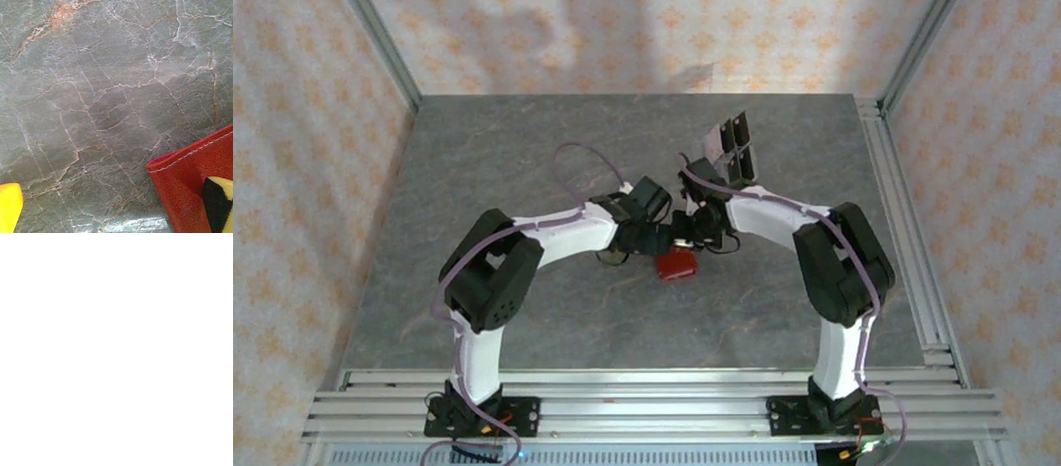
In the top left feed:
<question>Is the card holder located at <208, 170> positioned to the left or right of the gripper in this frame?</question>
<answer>The card holder located at <208, 170>? right.</answer>
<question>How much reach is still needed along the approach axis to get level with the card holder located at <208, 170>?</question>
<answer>Still 0.007 meters.</answer>
